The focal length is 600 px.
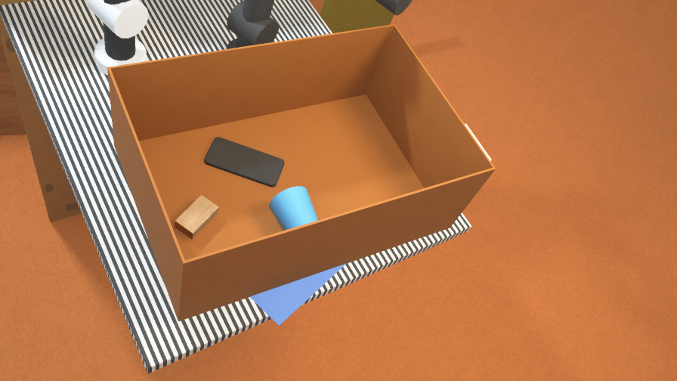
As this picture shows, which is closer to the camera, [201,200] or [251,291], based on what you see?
[251,291]

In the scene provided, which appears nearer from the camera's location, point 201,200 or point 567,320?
point 201,200

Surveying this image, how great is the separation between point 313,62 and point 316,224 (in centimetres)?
44.8

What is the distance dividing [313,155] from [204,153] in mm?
234

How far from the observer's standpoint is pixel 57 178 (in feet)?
6.276

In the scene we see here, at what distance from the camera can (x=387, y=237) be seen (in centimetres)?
117.7

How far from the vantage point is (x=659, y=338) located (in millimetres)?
2449

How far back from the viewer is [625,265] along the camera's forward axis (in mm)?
2623

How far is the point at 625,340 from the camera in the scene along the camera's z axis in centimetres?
240.2

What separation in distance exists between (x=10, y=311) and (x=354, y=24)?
173.0 centimetres

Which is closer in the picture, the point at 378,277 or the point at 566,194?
the point at 378,277

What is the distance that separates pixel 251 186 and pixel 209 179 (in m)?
0.086

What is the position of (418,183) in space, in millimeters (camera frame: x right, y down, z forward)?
(181, -16, 1352)

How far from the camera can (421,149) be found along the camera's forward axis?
52.02 inches

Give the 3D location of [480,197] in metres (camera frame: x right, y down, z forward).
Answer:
(0.623, 0.031, 2.637)

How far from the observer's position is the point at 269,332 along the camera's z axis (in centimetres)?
205.7

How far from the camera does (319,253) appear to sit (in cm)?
108.2
